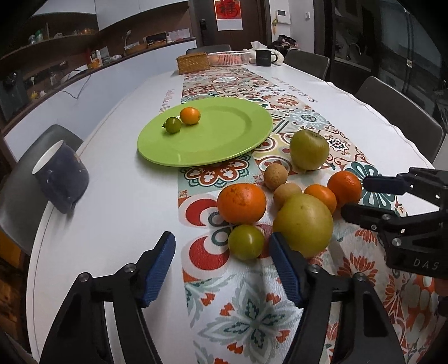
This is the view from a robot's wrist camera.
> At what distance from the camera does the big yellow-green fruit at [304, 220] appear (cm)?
10.6 cm
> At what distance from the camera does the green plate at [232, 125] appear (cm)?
26.7 cm
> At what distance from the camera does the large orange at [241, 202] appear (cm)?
13.0 cm
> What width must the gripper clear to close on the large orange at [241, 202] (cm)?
4.0 cm
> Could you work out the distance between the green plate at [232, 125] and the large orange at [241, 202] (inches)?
7.0 in
